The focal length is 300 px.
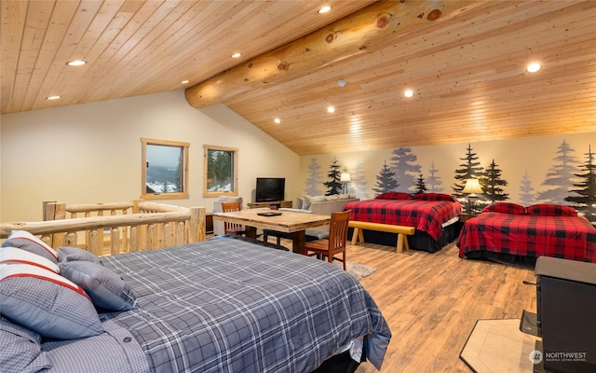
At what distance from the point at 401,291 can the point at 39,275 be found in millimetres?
3226

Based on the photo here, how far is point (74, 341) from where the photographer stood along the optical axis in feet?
3.49

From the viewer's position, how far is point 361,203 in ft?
20.0

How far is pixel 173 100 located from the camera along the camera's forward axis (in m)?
6.43

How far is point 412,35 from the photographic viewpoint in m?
4.03

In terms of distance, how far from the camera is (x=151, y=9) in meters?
2.29

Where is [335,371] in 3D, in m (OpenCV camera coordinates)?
(0.22, 1.08, 1.77)

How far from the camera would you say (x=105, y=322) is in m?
1.22

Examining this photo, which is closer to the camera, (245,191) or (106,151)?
(106,151)

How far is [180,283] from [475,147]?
668 centimetres

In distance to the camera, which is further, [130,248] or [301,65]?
[301,65]

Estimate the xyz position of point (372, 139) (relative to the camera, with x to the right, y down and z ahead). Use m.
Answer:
(1.81, -1.14, 7.33)

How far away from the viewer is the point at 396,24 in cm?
332

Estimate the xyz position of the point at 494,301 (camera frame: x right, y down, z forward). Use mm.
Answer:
(2024, 1187, 3127)

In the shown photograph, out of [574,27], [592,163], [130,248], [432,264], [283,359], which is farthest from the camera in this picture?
[592,163]

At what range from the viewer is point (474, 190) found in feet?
19.6

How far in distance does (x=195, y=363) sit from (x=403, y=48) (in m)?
4.55

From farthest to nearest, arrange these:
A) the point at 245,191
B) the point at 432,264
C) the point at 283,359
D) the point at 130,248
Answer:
1. the point at 245,191
2. the point at 432,264
3. the point at 130,248
4. the point at 283,359

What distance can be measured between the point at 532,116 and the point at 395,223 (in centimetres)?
293

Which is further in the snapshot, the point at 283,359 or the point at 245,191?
the point at 245,191

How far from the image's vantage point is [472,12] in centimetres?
346

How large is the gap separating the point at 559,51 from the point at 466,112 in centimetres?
171

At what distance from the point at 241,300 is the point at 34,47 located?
244cm
